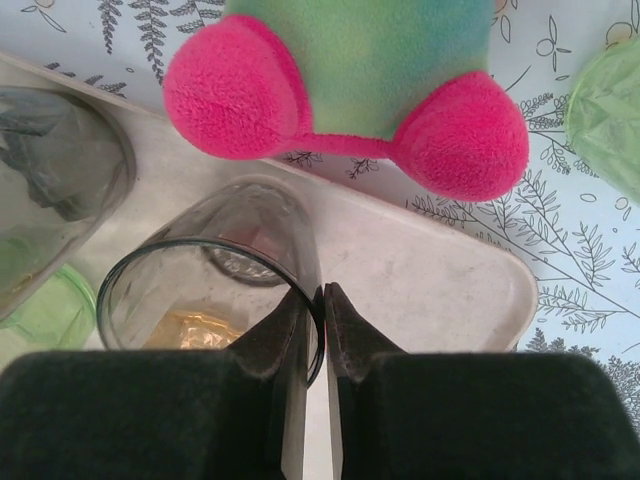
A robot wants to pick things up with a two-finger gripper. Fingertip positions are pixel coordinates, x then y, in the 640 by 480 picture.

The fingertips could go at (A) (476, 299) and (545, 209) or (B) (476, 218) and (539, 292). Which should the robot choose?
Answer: A

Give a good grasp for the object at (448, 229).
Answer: [[477, 284], [540, 226]]

